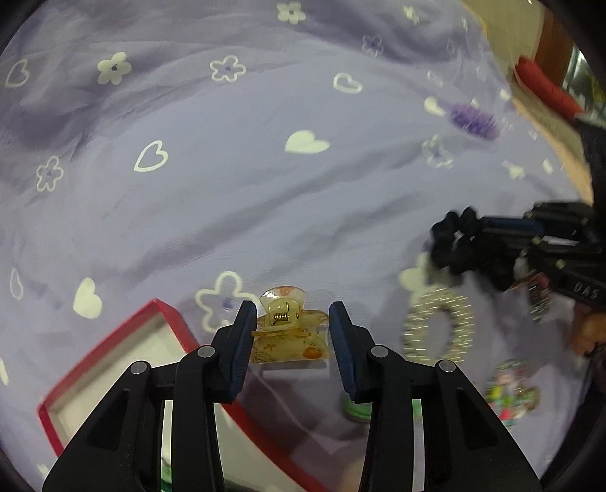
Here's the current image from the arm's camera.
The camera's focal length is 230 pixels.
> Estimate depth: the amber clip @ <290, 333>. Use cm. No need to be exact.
10 cm
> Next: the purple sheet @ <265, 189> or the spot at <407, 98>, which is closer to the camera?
the purple sheet @ <265, 189>
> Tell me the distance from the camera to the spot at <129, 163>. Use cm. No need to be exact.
17 cm
